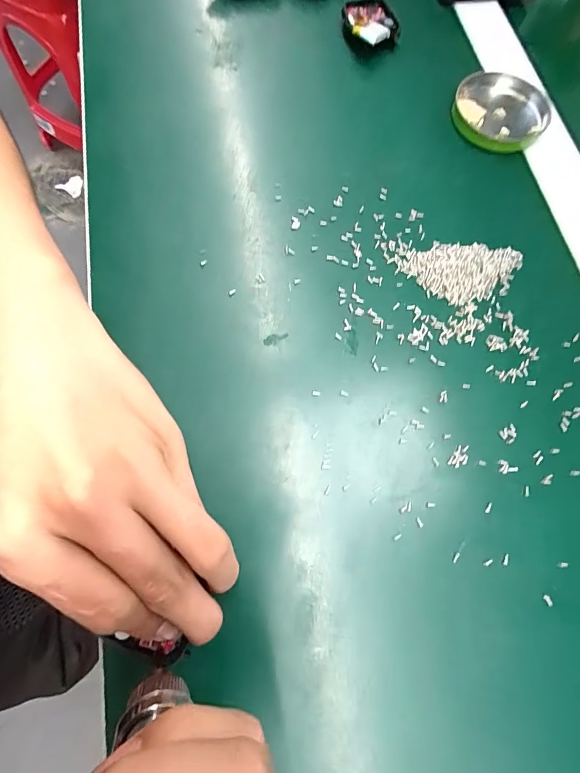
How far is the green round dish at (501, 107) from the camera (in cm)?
27.9
